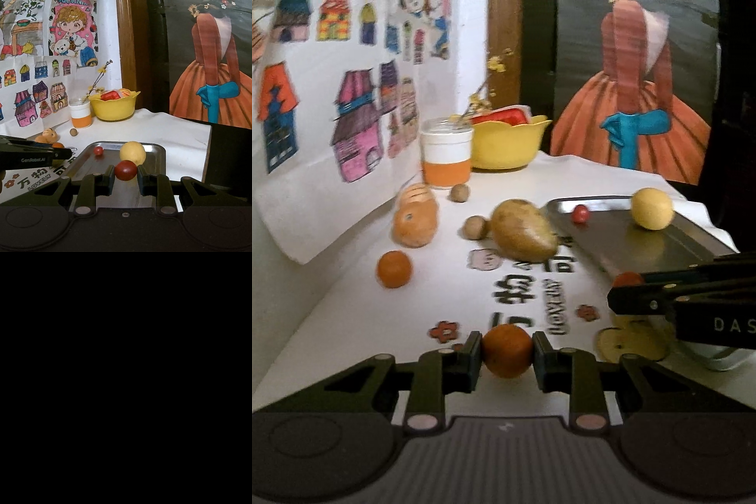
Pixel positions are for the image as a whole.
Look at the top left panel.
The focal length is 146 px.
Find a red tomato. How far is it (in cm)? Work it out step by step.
Position in the image: (126, 170)
Opposite edges: (125, 160), (125, 181)
Size in the image = 181 - 160 = 21 px
Physical size ≈ 1.9 cm
Distance = focal length · physical size / size in the image = 146 · 1.9 / 21 = 13.2 cm
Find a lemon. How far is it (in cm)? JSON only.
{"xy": [133, 152], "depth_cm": 28.8}
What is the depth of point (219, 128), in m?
0.72
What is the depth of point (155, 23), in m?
0.65
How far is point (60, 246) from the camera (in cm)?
3.3
